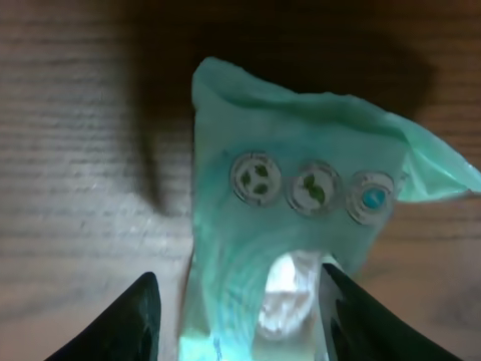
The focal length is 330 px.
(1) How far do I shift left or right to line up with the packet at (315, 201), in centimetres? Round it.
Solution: right: 2 centimetres
